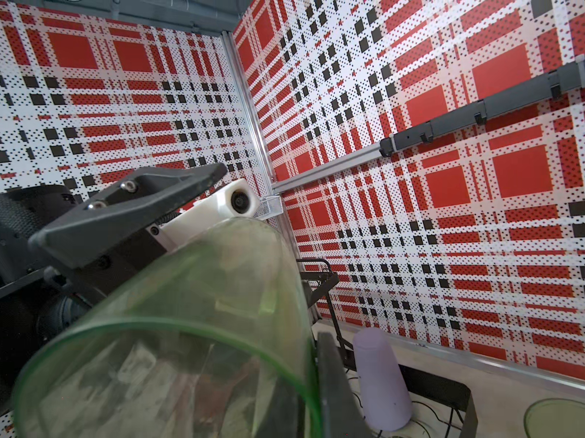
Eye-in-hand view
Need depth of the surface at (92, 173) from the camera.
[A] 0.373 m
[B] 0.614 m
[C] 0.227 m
[B] 0.614 m
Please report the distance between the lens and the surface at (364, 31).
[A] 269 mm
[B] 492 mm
[B] 492 mm
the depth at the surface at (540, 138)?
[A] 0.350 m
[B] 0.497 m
[A] 0.350 m
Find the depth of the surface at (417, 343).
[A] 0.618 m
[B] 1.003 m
[A] 0.618 m
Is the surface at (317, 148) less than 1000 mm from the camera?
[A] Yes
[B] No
[A] Yes
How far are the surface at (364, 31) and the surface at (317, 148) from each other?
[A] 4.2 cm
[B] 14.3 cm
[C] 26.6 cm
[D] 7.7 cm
[C] 26.6 cm
